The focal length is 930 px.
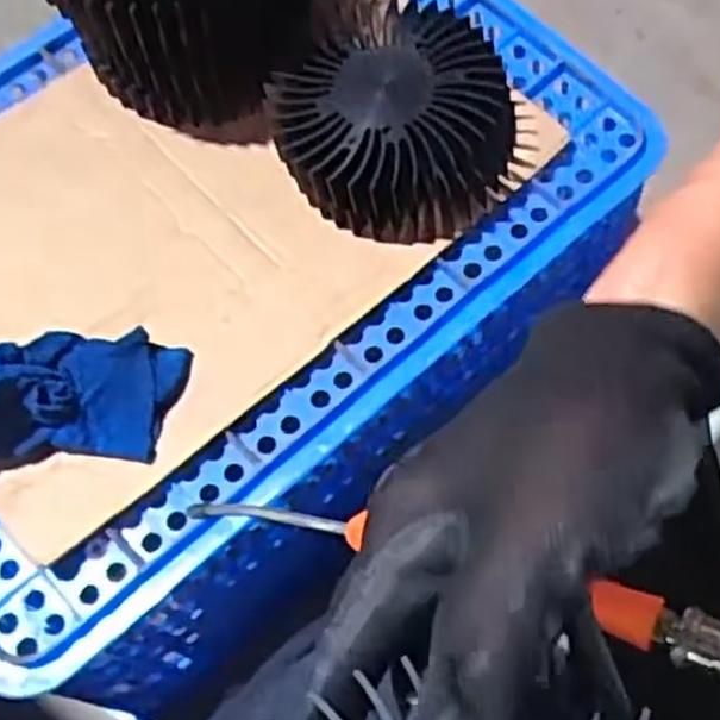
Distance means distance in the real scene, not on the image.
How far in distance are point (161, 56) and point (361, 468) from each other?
11.93 inches

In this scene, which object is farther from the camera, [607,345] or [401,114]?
[401,114]

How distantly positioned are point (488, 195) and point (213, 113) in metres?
0.201

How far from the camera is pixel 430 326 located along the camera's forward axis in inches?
24.64

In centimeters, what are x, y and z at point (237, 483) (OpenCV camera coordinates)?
(-7.6, 7.9, 59.4)

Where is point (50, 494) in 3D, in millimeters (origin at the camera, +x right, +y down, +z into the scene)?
(-189, 84, 591)

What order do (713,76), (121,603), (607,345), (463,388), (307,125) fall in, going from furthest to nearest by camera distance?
1. (713,76)
2. (463,388)
3. (307,125)
4. (121,603)
5. (607,345)

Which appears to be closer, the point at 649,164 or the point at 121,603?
the point at 121,603

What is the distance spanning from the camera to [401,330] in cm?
63.0

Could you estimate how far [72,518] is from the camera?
58.8cm

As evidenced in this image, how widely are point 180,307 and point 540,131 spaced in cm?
28.3

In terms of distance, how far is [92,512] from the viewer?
59.0cm

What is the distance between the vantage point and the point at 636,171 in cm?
65.9

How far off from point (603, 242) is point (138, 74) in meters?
0.352

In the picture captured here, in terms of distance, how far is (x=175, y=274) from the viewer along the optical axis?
645 mm

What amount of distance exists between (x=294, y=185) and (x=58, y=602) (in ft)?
1.026

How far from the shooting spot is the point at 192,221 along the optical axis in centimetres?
66.3

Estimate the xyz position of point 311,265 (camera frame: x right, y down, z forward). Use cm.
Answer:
(-3.2, -6.3, 64.7)

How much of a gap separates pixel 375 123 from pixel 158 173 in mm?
168

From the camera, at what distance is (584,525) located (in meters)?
0.214

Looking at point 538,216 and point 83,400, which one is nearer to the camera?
point 83,400

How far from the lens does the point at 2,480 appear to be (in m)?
0.595

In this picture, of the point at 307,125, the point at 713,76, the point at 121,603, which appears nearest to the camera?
the point at 121,603
